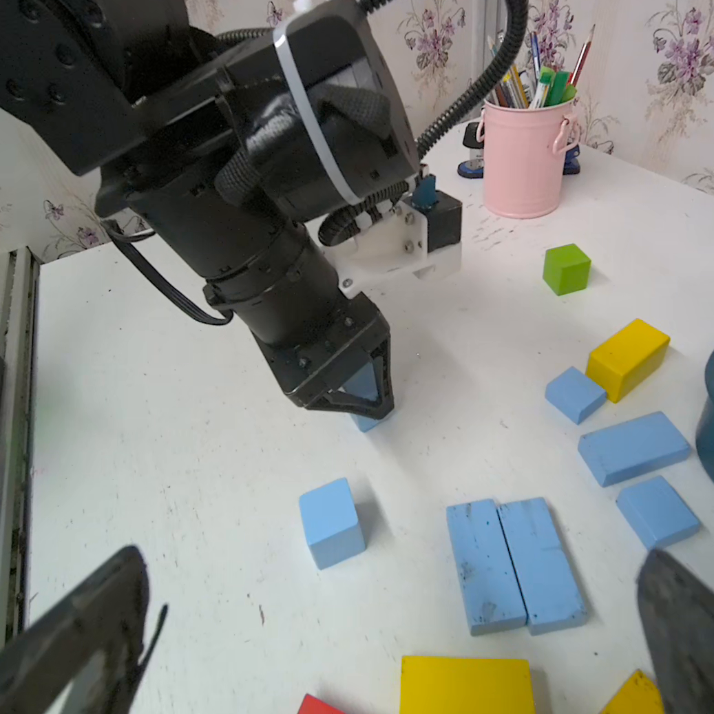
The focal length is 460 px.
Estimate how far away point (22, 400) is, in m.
0.40
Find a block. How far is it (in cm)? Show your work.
Position in the image: (553, 602)
Opposite edges: (515, 571), (567, 558)
Size in pixels = √((567 - 515)² + (571 - 558)²) = 54 px
Actual size ≈ 2.9 cm
Distance from the camera = focal length × actual size / size in pixels = 460 × 2.9 / 54 = 24.7 cm
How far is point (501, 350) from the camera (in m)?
0.39
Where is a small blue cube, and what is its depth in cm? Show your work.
Position in the image: (333, 533)
Opposite edges: (304, 531), (357, 516)
Size in pixels = √((357 - 304)² + (531 - 516)²) = 55 px
Actual size ≈ 3.0 cm
Distance from the camera = focal length × actual size / size in pixels = 460 × 3.0 / 55 = 25.1 cm
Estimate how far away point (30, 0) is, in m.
0.15
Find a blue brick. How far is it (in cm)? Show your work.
Position in the image: (489, 588)
Opposite edges: (457, 572), (511, 561)
Size in pixels = √((511 - 457)² + (572 - 561)²) = 55 px
Actual size ≈ 3.0 cm
Distance from the camera = focal length × actual size / size in pixels = 460 × 3.0 / 55 = 25.1 cm
